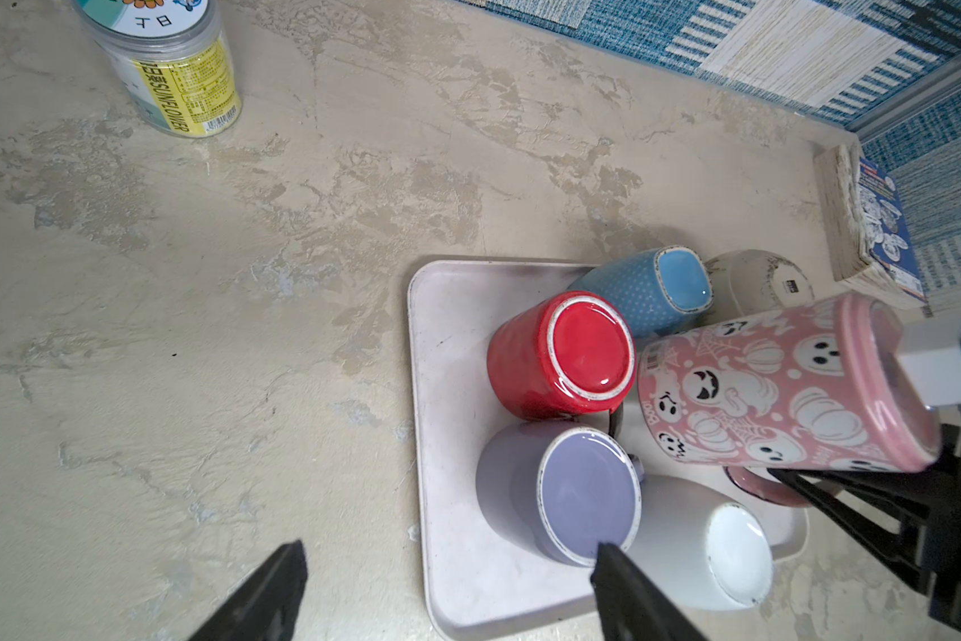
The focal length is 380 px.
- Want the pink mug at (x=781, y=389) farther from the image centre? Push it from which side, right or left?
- left
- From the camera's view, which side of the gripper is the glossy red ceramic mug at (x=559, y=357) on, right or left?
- right
